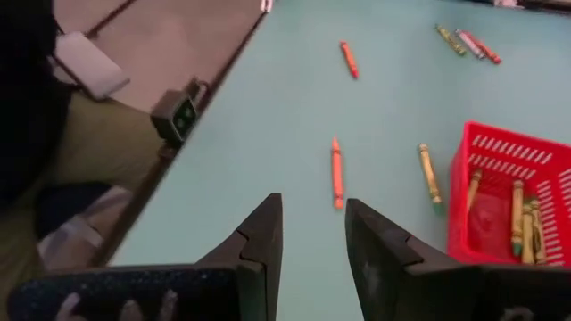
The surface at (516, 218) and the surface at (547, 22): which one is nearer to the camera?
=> the surface at (516, 218)
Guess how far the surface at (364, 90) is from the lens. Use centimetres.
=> 41.5 cm
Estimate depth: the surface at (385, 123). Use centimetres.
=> 38.0 cm
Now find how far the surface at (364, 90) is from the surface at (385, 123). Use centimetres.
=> 6.6 cm
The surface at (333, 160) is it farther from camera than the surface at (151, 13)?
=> no
